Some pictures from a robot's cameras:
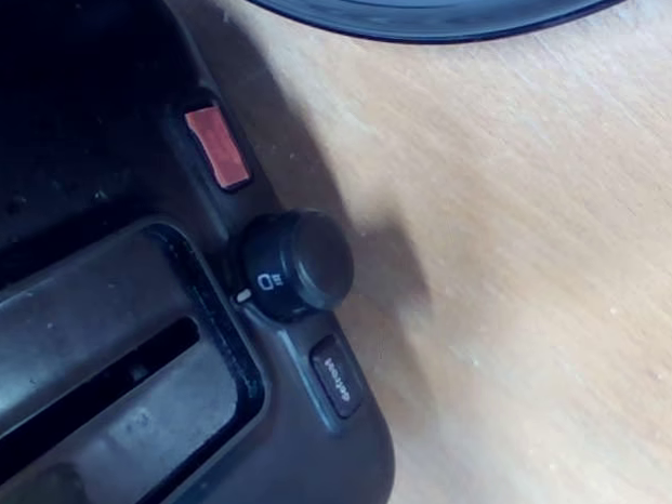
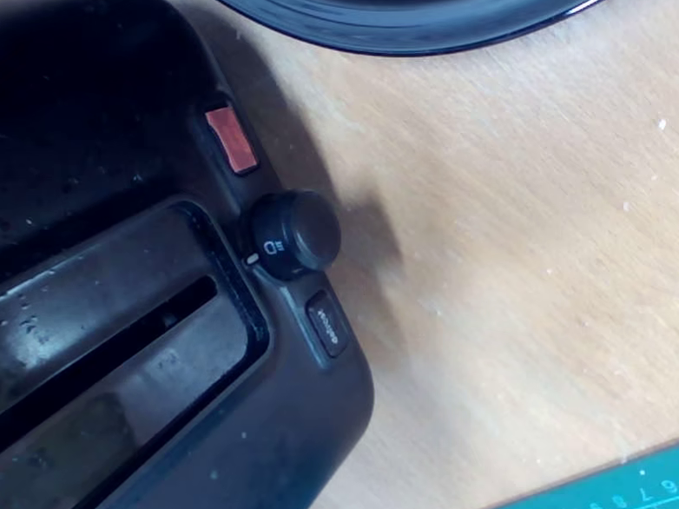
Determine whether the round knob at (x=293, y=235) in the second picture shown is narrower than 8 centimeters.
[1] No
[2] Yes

2

